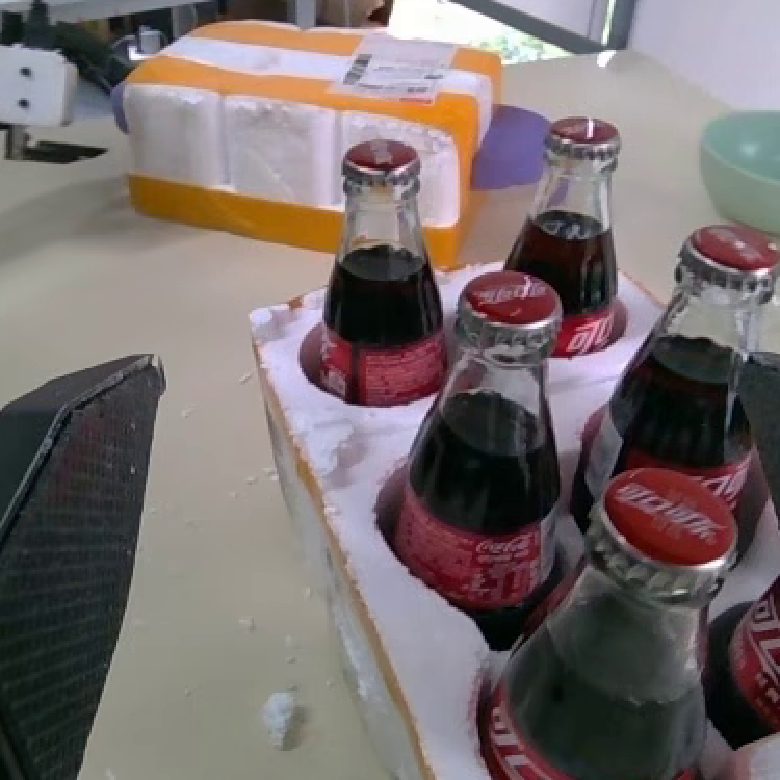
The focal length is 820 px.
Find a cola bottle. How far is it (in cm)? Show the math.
Position in the image: (383, 340)
Endpoints: (382, 140), (382, 404)
Size in the image = 404 - 140 = 264 px
Real size ≈ 10.0 cm
Depth = focal length * real size / size in the image = 820 * 10.0 / 264 = 31.1 cm
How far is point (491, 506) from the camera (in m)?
0.239
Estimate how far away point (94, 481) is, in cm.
7.9
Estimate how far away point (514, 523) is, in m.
0.241
